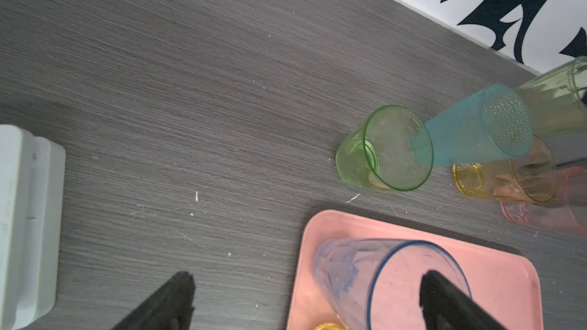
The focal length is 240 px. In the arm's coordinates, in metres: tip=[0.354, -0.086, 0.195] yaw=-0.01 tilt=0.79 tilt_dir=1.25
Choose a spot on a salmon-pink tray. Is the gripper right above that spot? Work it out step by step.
Salmon-pink tray: pixel (502, 278)
Where the gripper would land: (252, 247)
Offset right in the image ≈ 0.372 m
Offset up in the image ≈ -0.053 m
Image right, in the arm's axes = (cos(yaw), sin(yaw)) = (cos(-0.01), sin(-0.01)) = (1.000, -0.010)
Image up, in the arm's axes = (-sin(yaw), cos(yaw)) = (0.010, 1.000)
Move = offset right * image right + offset up * image up = 0.372 * (1.000, -0.010) + (-0.053) * (0.010, 1.000) = (0.371, -0.057) m
Goal = tip + move = (0.354, -0.086) + (0.371, -0.057) = (0.725, -0.143) m
Length of the move = sqrt(0.371^2 + (-0.057)^2) = 0.375 m
Lined up (within 0.02 m)? 0.375 >= 0.02, so no
